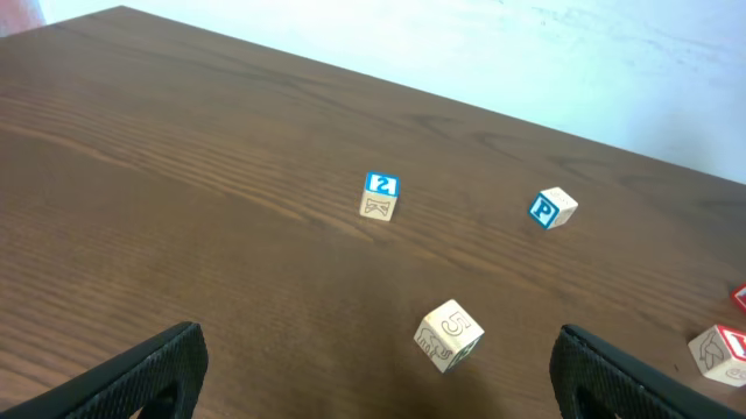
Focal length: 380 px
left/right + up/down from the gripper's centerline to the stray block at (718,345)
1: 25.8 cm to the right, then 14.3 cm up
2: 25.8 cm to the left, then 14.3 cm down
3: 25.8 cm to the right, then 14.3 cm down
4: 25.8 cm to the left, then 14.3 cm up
3
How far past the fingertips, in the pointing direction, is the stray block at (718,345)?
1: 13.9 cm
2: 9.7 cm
1
